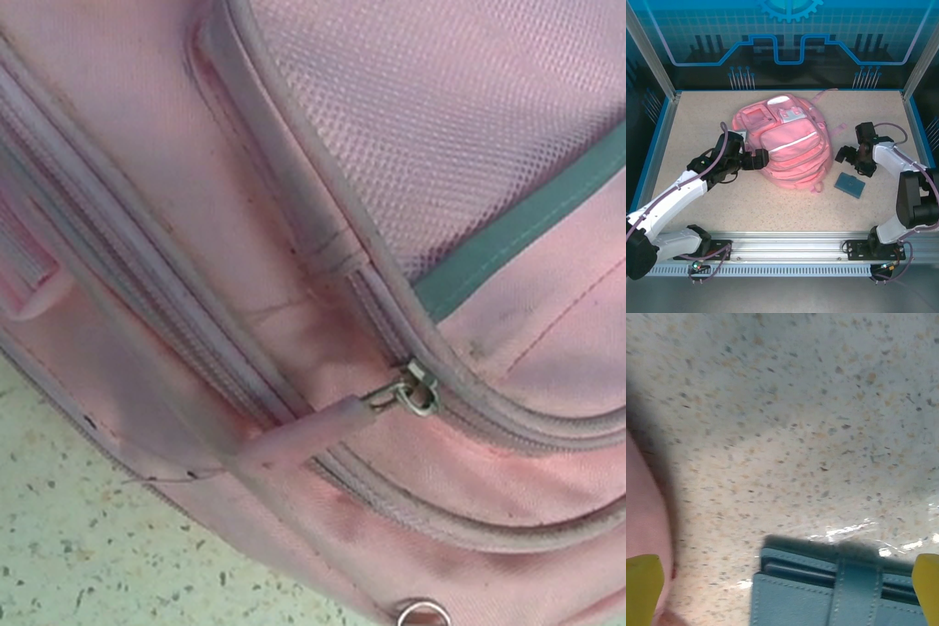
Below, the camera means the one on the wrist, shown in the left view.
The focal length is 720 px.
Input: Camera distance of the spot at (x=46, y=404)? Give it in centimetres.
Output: Around 23.8 cm.
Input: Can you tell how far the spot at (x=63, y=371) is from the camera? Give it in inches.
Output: Around 7.3 in.
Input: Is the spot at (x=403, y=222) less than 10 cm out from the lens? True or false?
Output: False.
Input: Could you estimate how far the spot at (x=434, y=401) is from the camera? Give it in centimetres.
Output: Around 14.8 cm.
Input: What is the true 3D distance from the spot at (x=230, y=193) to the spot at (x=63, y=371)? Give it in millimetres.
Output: Around 72 mm.
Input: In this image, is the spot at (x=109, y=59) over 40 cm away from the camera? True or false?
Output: False.
